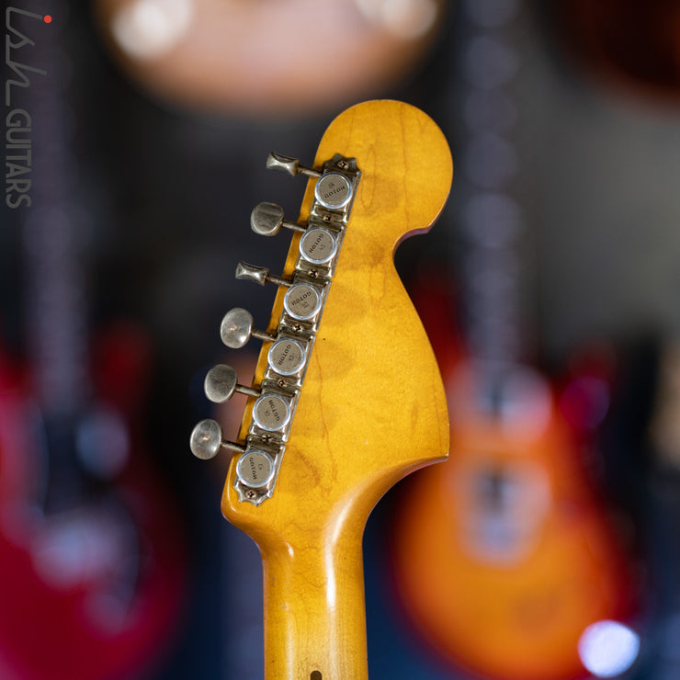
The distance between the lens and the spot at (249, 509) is 18.5 inches.
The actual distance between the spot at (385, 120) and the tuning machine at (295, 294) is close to 3.5 inches.
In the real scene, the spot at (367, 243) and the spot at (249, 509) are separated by 5.1 inches, point to point.
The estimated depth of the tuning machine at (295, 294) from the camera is 18.4 inches.
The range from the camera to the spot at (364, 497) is 19.0 inches.
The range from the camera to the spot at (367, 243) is 18.8 inches.
